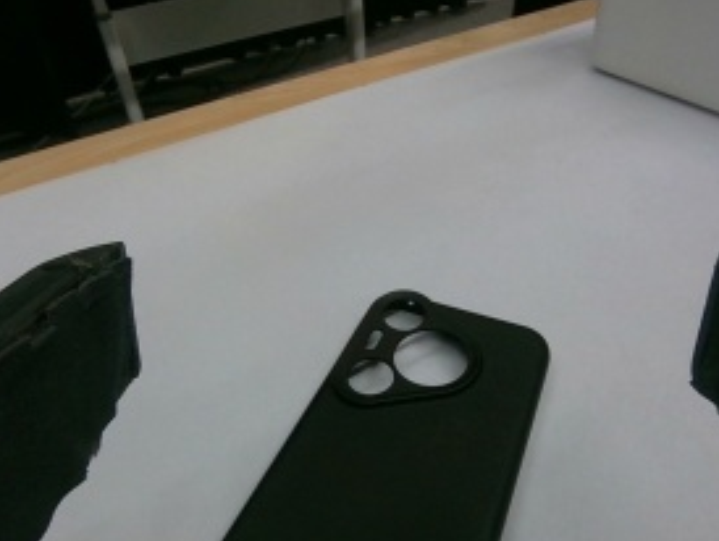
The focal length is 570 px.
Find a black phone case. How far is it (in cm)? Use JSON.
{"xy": [387, 484], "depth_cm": 18.4}
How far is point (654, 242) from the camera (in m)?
0.29
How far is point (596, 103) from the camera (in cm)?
41.4
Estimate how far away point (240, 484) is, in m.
0.20
